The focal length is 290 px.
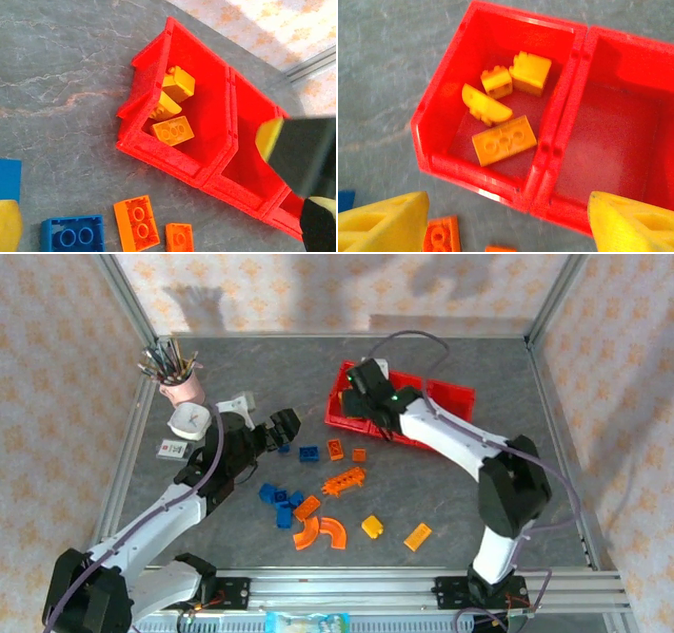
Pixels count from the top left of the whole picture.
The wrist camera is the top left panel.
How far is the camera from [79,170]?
11.22 inches

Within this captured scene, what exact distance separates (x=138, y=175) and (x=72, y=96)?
0.12m

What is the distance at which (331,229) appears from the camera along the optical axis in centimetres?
7.9

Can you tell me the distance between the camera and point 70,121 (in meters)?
0.30

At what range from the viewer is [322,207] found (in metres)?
0.08

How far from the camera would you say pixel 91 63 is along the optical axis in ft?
1.14

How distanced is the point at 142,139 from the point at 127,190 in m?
0.06

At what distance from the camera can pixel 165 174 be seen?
1.181ft

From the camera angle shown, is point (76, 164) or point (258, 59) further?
point (258, 59)

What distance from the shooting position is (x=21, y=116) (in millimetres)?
264

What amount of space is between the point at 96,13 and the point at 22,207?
27.3cm

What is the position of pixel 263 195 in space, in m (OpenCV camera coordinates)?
(0.132, 0.096, 0.408)

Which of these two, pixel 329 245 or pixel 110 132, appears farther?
pixel 110 132

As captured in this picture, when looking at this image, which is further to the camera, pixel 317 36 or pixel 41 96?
pixel 317 36

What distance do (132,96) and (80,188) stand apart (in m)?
0.12

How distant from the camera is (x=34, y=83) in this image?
285 mm

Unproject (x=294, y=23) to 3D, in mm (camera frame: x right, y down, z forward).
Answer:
(307, -248, 686)
